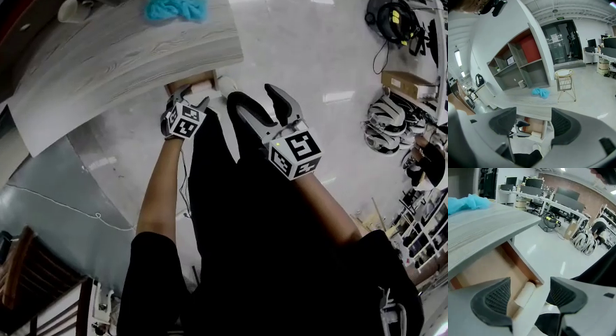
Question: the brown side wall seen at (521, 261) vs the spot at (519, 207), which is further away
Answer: The spot at (519, 207).

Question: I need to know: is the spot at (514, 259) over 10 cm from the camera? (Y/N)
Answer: Y.

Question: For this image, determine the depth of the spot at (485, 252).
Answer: 7.8 cm.

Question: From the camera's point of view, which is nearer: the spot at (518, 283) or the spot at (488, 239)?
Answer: The spot at (488, 239).

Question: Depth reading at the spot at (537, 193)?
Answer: 150.8 cm.

